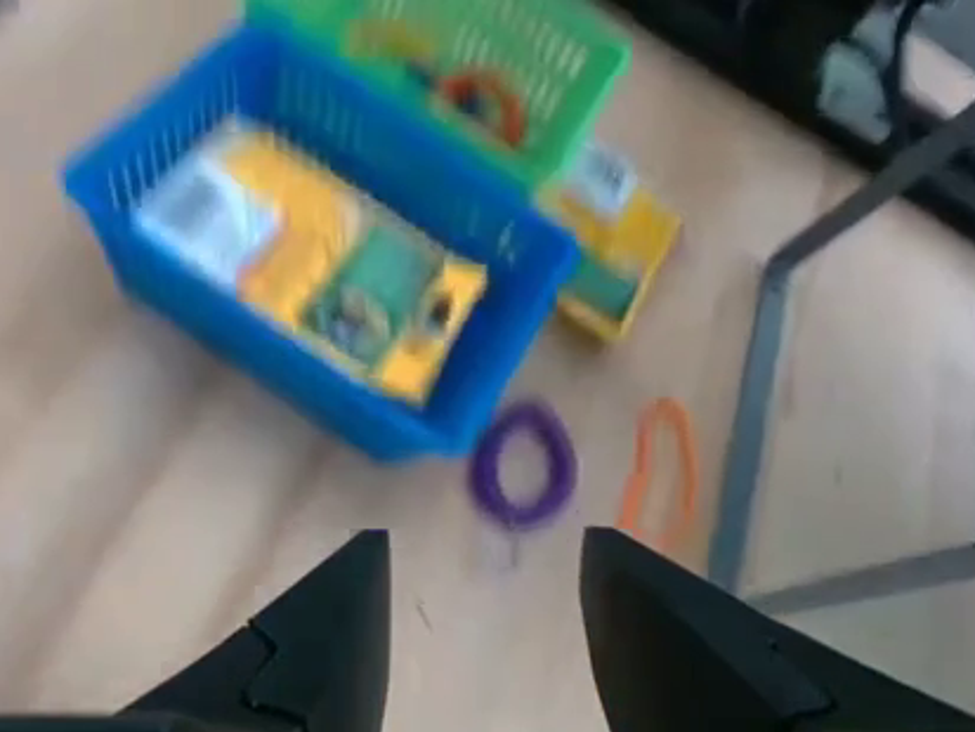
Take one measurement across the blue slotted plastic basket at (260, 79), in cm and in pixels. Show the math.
Real span ≈ 15.4 cm
Edge pixels: (135, 108), (514, 369)
Span in the image = sqrt((514 - 135)^2 + (369 - 108)^2) = 460 px
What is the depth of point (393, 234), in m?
0.30
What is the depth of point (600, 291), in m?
0.35
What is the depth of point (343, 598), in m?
0.08
